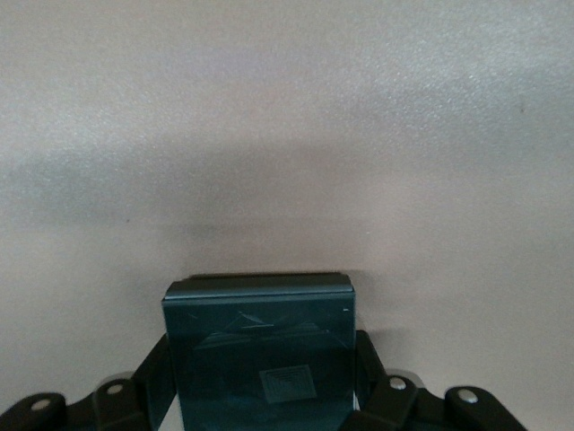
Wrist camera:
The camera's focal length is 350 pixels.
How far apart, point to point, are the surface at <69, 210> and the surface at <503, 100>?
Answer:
16.9 cm
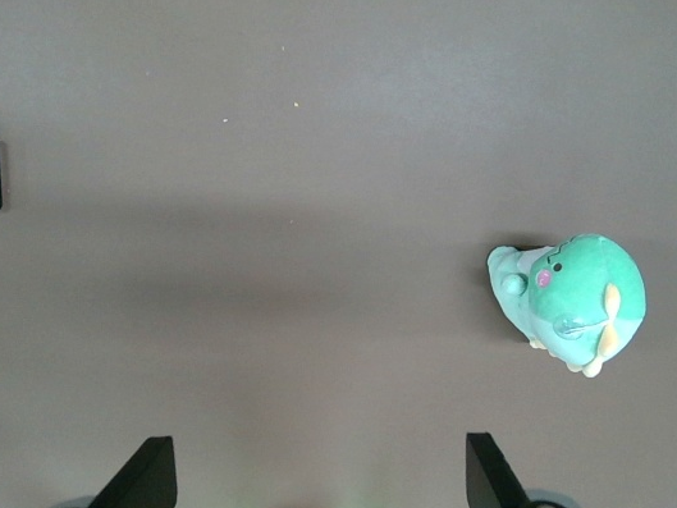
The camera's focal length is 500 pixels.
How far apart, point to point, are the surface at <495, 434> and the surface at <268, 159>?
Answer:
46.5 cm
